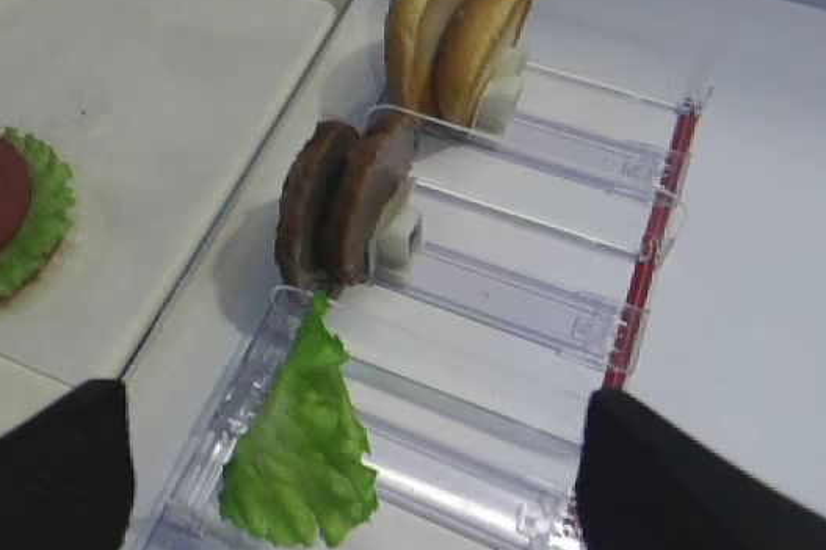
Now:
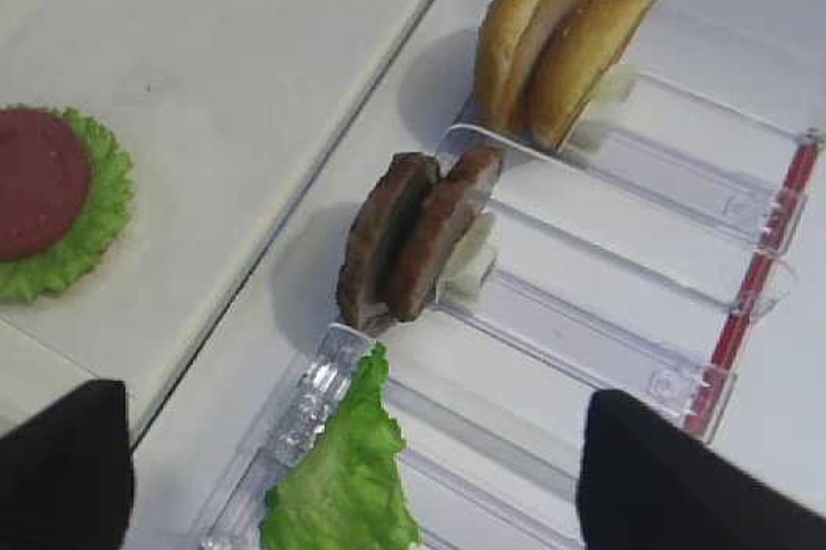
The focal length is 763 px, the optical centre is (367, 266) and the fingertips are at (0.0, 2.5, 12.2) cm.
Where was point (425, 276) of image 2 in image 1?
[355, 226]
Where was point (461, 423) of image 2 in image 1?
[404, 383]
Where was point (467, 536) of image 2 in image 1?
[418, 484]
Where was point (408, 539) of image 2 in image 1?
[359, 450]
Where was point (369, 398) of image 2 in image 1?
[311, 327]
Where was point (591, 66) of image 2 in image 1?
[485, 37]
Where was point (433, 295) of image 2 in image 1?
[367, 263]
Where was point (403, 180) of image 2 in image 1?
[327, 139]
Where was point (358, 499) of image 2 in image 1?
[310, 427]
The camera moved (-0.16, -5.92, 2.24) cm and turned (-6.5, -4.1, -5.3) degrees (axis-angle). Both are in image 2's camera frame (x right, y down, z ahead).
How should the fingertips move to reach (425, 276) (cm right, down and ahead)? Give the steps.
Same point in image 1: (355, 226)
Lens distortion: small
Without the rotation = (355, 226) rotated by (6.5, 4.1, 5.3) degrees = (418, 140)
Parallax in y = 140 - 276 = -136 px
Pixels from centre = 140 - 266 = -126 px
Depth = (focal length * move down - pixels from centre * move ahead) / parallax = (763 * (-5.92) - (-126) * 2.24) / (-136) = (-4516.96 - (-282.24)) / (-136) = -4234.72 / (-136) = 31.1 cm
Right of the camera = (x - centre x) * depth / focal length = (425 - 367) * 31.1 / 763 = 2.4 cm
Down from the camera = (y - centre y) * depth / focal length = (276 - 266) * 31.1 / 763 = 0.4 cm
From the fingertips = (right, down, depth) - fingertips = (2.4, 0.4, 31.1) - (0.0, 2.5, 12.2) = (2.4, -2.1, 18.9) cm
Between the fingers? no
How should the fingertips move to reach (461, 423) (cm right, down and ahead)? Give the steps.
Same point in image 1: (404, 383)
Lens distortion: small
Without the rotation = (404, 383) rotated by (6.5, 4.1, 5.3) degrees = (451, 301)
Parallax in y = 301 - 423 = -122 px
Pixels from centre = 301 - 266 = 35 px
Depth = (focal length * move down - pixels from centre * move ahead) / parallax = (763 * (-5.92) - 35 * 2.24) / (-122) = (-4516.96 - 78.4) / (-122) = -4595.36 / (-122) = 37.7 cm
Right of the camera = (x - centre x) * depth / focal length = (461 - 367) * 37.7 / 763 = 4.6 cm
Down from the camera = (y - centre y) * depth / focal length = (423 - 266) * 37.7 / 763 = 7.8 cm
From the fingertips = (right, down, depth) - fingertips = (4.6, 7.8, 37.7) - (0.0, 2.5, 12.2) = (4.6, 5.3, 25.5) cm
Between the fingers? no
